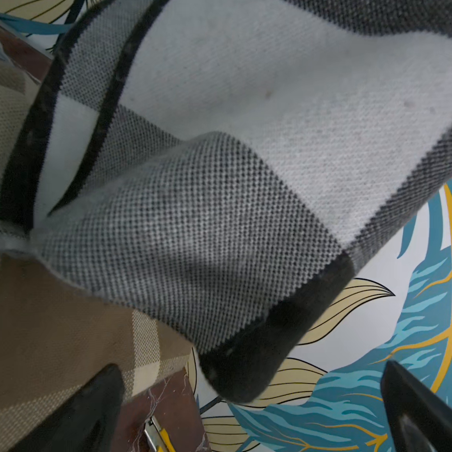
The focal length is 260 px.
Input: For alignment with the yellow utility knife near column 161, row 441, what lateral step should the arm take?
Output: left 10.4 cm
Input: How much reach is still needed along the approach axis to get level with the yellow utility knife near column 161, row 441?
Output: 10.2 cm
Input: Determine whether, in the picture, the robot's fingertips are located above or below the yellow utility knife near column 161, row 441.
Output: above
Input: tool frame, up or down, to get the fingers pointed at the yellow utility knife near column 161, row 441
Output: down
